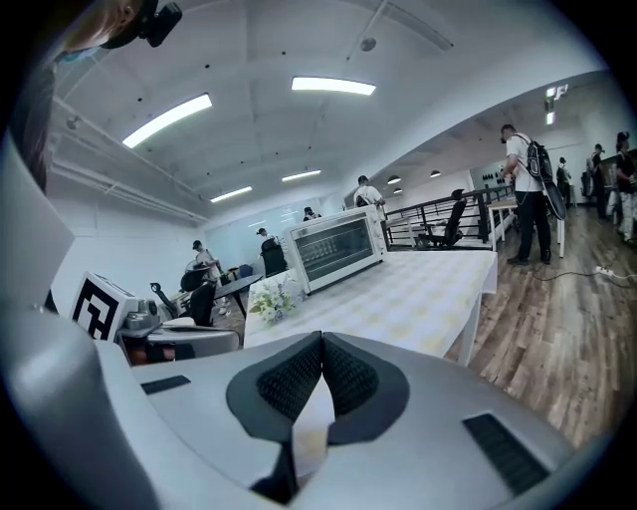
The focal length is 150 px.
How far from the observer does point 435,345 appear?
194 mm

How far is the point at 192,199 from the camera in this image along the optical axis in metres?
3.887

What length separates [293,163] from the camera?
15.081ft

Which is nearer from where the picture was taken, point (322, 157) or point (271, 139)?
point (271, 139)

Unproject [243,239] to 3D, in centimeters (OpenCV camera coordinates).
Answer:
(-266.5, -56.0, 467.5)

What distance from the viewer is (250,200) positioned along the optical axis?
183.25 inches

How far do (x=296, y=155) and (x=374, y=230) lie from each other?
5.204m

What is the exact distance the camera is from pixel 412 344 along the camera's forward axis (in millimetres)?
218

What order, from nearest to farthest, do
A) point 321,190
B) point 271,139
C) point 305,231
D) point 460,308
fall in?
point 460,308 < point 305,231 < point 271,139 < point 321,190

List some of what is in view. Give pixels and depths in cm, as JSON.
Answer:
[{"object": "toaster oven", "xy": [336, 244], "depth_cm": 60.5}]

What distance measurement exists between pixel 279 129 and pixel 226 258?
4.183m

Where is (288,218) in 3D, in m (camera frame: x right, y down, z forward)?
(-1.195, -1.284, 4.980)

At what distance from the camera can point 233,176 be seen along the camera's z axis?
4129 millimetres

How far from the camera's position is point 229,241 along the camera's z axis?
458.2cm

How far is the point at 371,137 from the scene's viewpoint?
126.68 inches

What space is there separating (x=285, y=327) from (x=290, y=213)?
16.336 ft

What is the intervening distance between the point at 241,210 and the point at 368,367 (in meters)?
5.576

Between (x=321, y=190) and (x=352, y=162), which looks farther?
(x=321, y=190)
